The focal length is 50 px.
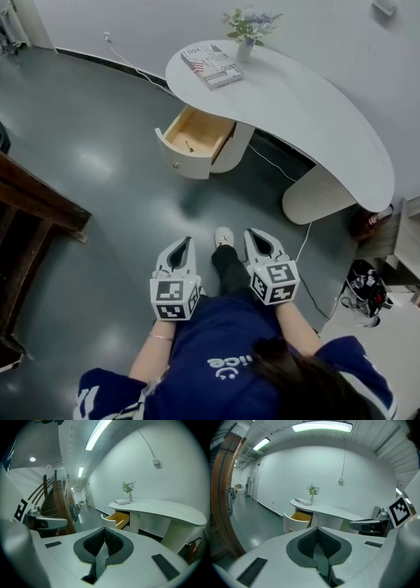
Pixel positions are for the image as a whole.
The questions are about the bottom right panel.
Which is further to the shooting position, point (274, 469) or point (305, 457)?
point (274, 469)

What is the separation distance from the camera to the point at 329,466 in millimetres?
990

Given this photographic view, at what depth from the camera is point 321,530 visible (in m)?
0.095

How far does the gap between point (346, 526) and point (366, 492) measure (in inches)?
34.49

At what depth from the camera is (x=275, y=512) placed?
4.802 ft

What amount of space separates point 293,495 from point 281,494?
0.432 meters

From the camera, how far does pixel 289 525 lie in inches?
17.19

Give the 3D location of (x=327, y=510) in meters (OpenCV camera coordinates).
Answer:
(0.173, 0.090, 0.713)

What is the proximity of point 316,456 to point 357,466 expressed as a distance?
3.189 ft

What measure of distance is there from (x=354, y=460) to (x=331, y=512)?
4.307 feet

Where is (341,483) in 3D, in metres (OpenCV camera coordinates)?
(0.548, -0.418, 0.989)

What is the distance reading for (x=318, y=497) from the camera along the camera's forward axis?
112.1 centimetres

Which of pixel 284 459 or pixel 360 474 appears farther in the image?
pixel 284 459

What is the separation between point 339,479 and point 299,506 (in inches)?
35.96

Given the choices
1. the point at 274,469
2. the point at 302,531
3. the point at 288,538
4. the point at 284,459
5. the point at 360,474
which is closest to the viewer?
the point at 288,538

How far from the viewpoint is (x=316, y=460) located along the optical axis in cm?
102.8

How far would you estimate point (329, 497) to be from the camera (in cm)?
107.7

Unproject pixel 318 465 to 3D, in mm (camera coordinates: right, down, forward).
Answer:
(77, -851, 1034)

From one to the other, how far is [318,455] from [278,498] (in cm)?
157.1

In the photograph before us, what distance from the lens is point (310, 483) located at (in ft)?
3.674

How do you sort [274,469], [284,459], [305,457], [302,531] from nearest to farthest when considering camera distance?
[302,531], [305,457], [284,459], [274,469]

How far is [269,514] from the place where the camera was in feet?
4.571

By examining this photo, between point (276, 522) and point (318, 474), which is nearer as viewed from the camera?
point (318, 474)
